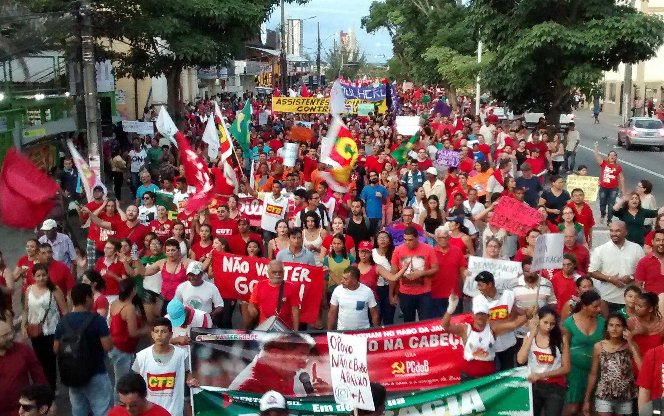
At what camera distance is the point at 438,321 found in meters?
7.03

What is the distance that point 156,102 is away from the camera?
135ft

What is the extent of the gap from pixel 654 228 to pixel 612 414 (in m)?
3.84

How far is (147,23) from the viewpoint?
23.2 metres

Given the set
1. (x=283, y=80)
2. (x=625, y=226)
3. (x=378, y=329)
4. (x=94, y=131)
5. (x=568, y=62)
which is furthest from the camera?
(x=283, y=80)

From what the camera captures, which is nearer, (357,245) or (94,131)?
(357,245)

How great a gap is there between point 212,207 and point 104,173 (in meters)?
7.14

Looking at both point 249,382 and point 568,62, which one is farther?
point 568,62

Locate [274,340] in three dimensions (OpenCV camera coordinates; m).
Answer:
(-0.50, 1.16, 7.09)

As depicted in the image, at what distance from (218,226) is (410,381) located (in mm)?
4084

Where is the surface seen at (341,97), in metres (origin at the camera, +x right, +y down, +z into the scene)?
(0.18, -2.05, 15.06)

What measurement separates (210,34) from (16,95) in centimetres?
662

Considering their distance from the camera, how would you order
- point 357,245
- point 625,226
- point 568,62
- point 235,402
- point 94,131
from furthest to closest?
point 568,62
point 94,131
point 357,245
point 625,226
point 235,402

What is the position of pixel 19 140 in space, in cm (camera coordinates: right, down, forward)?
(-570, -123, 1492)

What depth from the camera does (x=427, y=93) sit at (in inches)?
2197

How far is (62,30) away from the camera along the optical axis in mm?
20151

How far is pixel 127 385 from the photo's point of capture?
4824mm

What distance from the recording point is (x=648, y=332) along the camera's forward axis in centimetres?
624

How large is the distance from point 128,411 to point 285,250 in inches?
173

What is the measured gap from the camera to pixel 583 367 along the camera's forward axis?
247 inches

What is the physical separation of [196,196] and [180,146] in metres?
0.79

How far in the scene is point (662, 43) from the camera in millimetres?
22691

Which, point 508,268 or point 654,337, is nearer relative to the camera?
point 654,337
